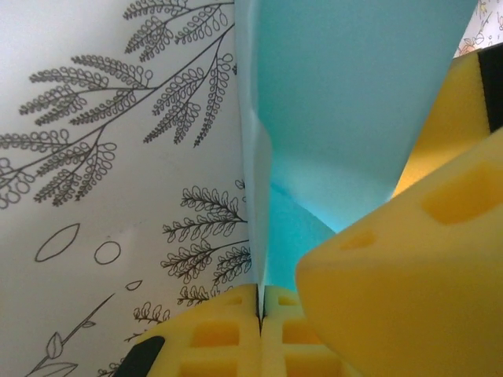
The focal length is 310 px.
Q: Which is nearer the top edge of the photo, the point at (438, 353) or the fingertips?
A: The fingertips.
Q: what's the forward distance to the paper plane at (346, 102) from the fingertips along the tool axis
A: 35mm.
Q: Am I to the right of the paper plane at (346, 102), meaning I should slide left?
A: Nope.
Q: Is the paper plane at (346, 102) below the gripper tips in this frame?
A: Nope.
